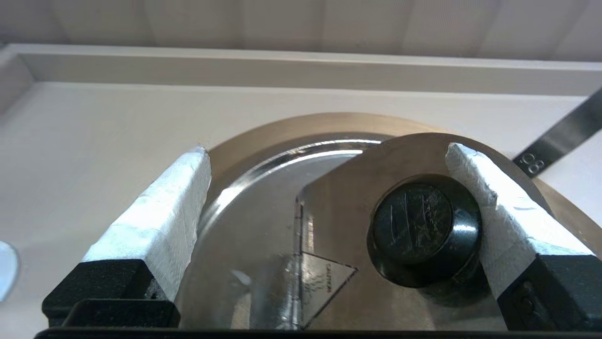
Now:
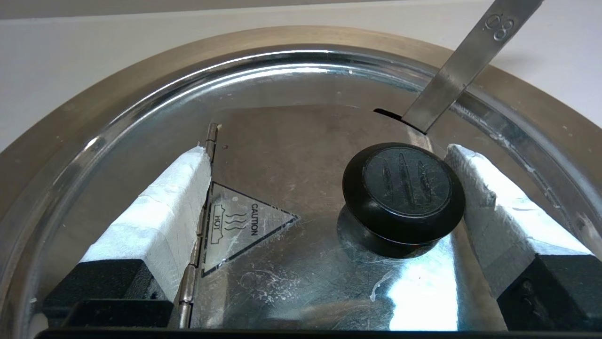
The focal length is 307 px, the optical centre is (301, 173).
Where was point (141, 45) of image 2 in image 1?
[239, 113]
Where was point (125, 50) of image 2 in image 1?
[226, 117]
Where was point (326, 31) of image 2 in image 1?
[396, 123]
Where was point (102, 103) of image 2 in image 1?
[220, 173]
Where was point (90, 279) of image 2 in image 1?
on the gripper
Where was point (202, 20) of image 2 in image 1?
[288, 93]
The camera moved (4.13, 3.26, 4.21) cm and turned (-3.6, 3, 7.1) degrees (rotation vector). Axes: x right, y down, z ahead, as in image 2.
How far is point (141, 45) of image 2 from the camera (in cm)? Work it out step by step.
In image 1: (239, 113)
Lens distortion: small
Corrected for the turn = (239, 113) rotated by (3.6, -3, -7.1) degrees = (213, 101)
Parallax in x = 213 - 141 = 72 px
Pixels from centre = 213 - 301 = -88 px
Depth = (focal length × move right - pixels from centre × move ahead) / parallax = (307 × 4.13 - (-88) × 4.21) / 72 = (1267.91 - (-370.48)) / 72 = 1638.39 / 72 = 22.8 cm
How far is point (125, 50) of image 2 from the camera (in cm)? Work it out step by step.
In image 1: (226, 117)
Lens distortion: small
Corrected for the turn = (226, 117) rotated by (3.6, -3, -7.1) degrees = (200, 107)
Parallax in x = 200 - 125 = 75 px
Pixels from centre = 200 - 301 = -101 px
Depth = (focal length × move right - pixels from centre × move ahead) / parallax = (307 × 4.13 - (-101) × 4.21) / 75 = (1267.91 - (-425.21)) / 75 = 1693.12 / 75 = 22.6 cm
